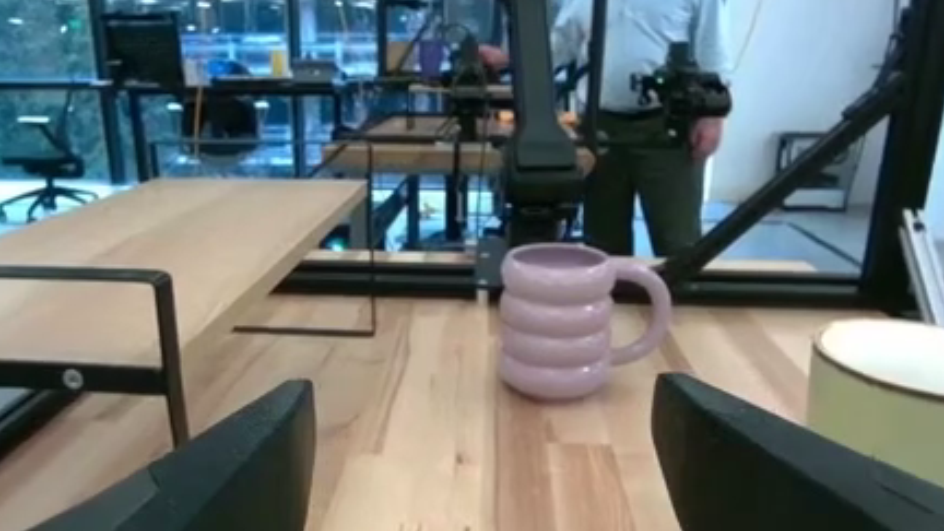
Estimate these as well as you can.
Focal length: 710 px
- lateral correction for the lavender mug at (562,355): Right.
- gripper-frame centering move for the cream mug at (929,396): Right by 21 cm and down by 9 cm.
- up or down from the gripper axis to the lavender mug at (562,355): Down.
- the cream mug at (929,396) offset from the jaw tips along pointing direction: 17 cm.
